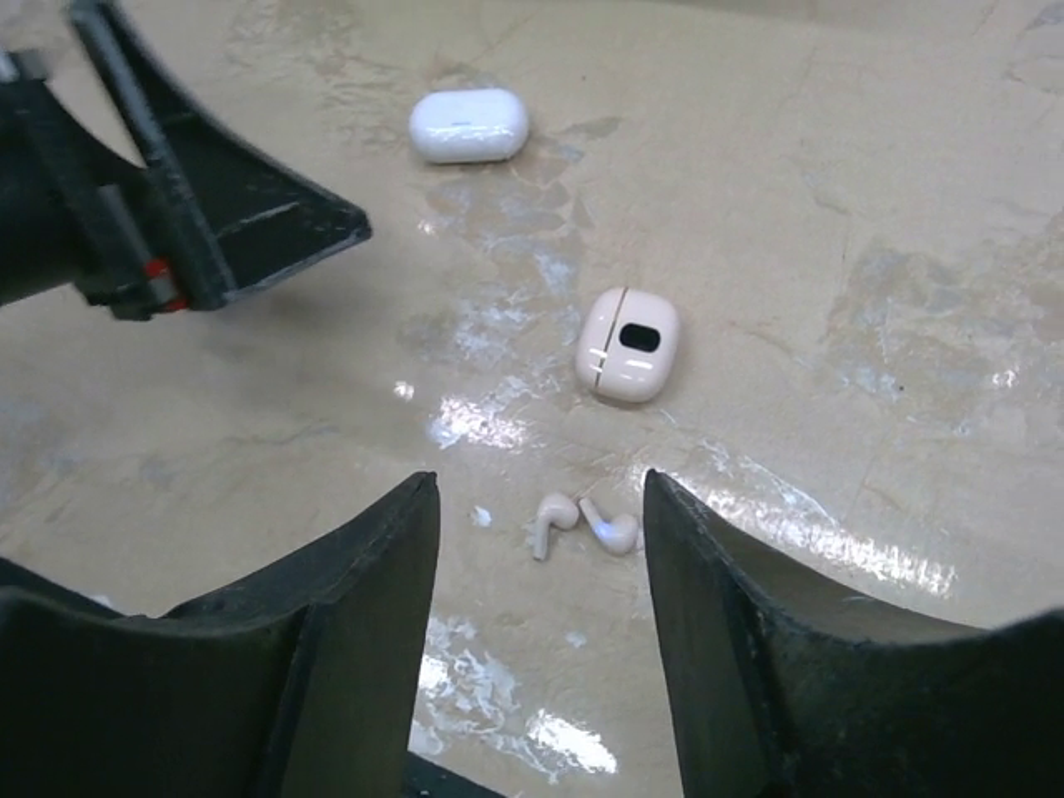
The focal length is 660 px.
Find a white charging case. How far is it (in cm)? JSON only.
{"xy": [474, 125], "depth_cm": 34.6}
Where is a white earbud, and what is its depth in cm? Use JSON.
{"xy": [619, 532], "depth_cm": 28.7}
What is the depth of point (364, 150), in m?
0.383
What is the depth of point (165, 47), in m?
0.434
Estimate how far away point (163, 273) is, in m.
0.236
